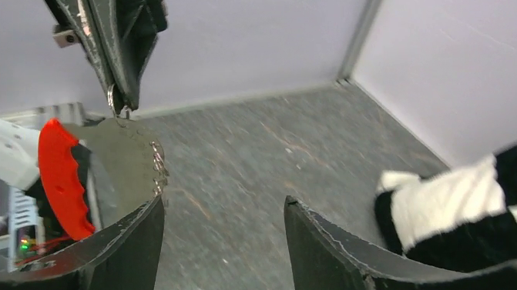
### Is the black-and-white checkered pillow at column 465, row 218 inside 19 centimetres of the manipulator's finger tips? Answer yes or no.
no

